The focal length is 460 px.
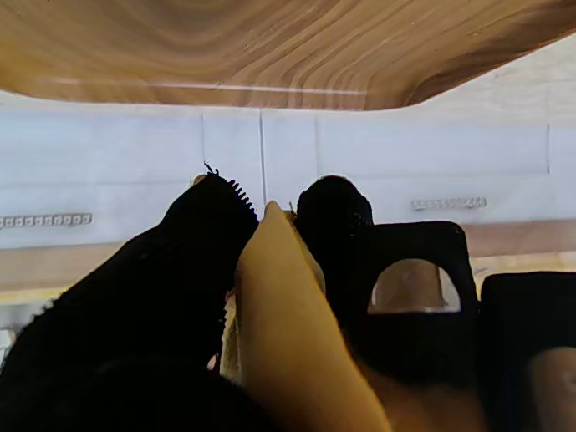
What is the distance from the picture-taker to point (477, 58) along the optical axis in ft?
0.664

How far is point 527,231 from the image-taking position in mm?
450

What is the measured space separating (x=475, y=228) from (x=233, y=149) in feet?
0.814

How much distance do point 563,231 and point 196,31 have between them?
1.418 ft

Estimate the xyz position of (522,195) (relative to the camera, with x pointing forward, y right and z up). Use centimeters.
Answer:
(45.0, 24.2, 2.1)

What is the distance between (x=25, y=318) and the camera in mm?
374

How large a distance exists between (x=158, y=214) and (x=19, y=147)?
0.118 meters

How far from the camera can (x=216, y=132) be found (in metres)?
0.405

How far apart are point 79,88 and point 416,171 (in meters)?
0.299

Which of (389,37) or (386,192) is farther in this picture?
(386,192)

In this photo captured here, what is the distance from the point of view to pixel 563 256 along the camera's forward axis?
446 mm

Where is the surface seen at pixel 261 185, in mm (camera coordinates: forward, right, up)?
(409, -22, 27)

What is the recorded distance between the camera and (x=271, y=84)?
0.842ft

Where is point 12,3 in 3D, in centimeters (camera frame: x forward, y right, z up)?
(15.7, -9.0, 7.0)

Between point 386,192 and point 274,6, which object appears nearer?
point 274,6

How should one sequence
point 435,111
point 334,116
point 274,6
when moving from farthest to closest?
point 334,116 → point 435,111 → point 274,6

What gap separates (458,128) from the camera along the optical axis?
0.443m

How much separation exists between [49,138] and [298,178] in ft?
0.673

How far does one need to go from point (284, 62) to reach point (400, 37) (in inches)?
2.32

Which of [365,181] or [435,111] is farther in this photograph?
[365,181]

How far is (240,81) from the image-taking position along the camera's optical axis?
0.253m

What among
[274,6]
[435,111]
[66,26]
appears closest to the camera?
[274,6]

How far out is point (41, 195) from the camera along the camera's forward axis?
15.16 inches
